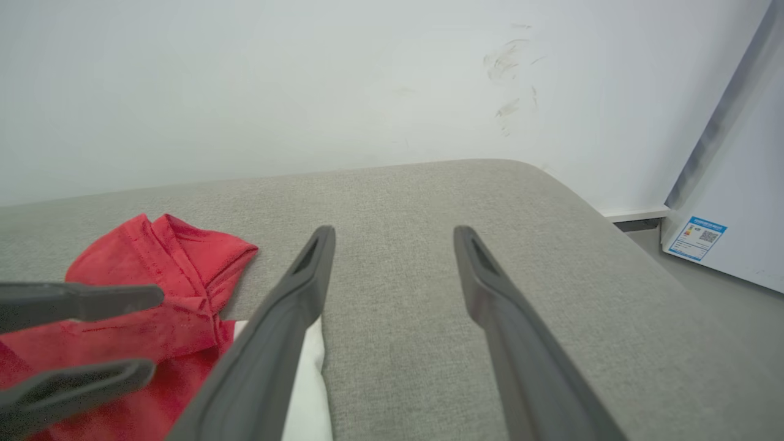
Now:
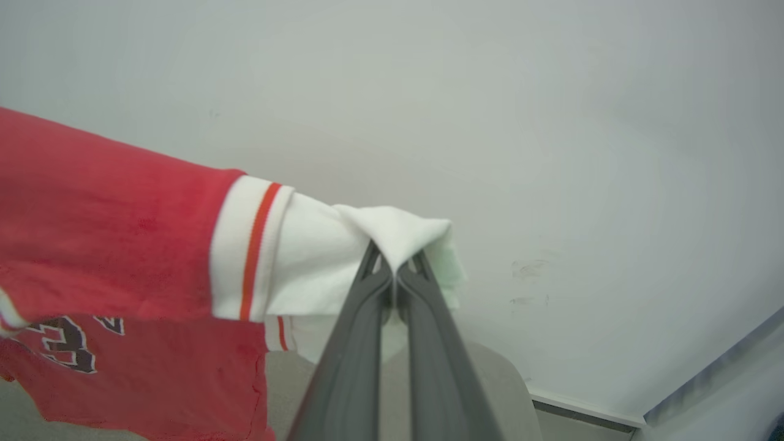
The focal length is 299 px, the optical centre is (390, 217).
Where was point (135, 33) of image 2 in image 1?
out of view
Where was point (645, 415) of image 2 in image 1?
[666, 202]
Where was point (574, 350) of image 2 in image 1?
[578, 151]
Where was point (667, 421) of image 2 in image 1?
[691, 192]
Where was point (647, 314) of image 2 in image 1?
[641, 72]
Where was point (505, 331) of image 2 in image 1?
[501, 157]
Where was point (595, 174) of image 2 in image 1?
out of view
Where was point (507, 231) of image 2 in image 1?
[464, 16]
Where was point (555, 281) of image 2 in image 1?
[536, 66]
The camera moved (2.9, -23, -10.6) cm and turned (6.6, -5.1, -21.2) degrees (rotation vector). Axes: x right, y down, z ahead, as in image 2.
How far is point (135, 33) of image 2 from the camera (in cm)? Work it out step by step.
Match in image 1: out of view, so can't triangulate
Depth by eye ≈ 54.3 cm
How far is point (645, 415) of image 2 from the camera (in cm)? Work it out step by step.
Match in image 1: (666, 202)
Lens distortion: too large to triangulate
Depth by eye ≈ 78.0 cm
